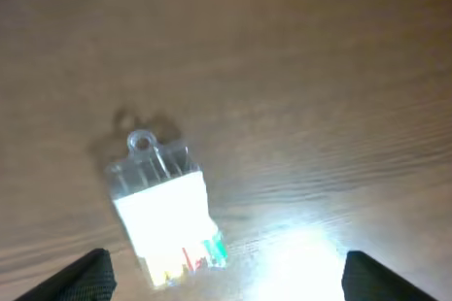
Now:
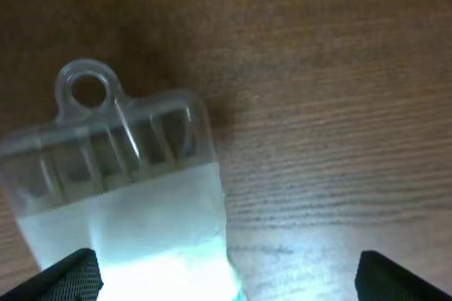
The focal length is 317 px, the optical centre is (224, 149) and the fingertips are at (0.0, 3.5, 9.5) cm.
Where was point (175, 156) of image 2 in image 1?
[181, 170]
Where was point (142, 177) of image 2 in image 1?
[165, 180]
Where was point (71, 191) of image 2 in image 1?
[133, 188]
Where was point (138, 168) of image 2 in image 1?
[167, 177]
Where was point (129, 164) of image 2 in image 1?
[160, 175]
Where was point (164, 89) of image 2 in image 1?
[175, 140]
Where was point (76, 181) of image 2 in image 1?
[136, 183]
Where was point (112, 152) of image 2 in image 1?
[152, 170]
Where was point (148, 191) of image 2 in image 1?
[168, 187]
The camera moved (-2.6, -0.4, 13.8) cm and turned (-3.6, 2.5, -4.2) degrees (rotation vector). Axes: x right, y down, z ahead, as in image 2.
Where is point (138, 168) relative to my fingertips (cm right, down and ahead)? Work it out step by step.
In image 1: (167, 177)
Lens distortion: small, but the shift is too small to rely on once the turn is undone
Depth by eye ~ 12.4 cm
Right of the camera = (x - centre x) * depth / focal length = (138 - 224) * 12.4 / 317 = -3.4 cm
Down from the camera = (y - centre y) * depth / focal length = (168 - 149) * 12.4 / 317 = 0.7 cm
From the fingertips = (right, down, depth) - fingertips = (-3.4, 0.7, 12.4) - (0.0, 3.5, 9.5) = (-3.4, -2.8, 2.9) cm
If I closed now, would that point be between the fingertips? no
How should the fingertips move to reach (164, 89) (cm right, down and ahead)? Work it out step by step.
In image 1: (175, 140)
Lens distortion: small
With the camera's turn undone = (175, 140) rotated by (3.6, -2.5, 4.2) degrees = (162, 116)
Disparity in y = 116 - 89 = 27 px
Pixels from centre = 116 - 149 = -33 px
Depth = (focal length * move down - pixels from centre * move ahead) / disparity = (317 * (-0.4) - (-33) * 13.8) / 27 = (-126.8 - (-455.4)) / 27 = 328.6 / 27 = 12.2 cm
Right of the camera = (x - centre x) * depth / focal length = (164 - 224) * 12.2 / 317 = -2.3 cm
Down from the camera = (y - centre y) * depth / focal length = (89 - 149) * 12.2 / 317 = -2.3 cm
From the fingertips = (right, down, depth) - fingertips = (-2.3, -2.3, 12.2) - (0.0, 3.5, 9.5) = (-2.3, -5.8, 2.7) cm
If I closed now, would that point be between the fingertips? no
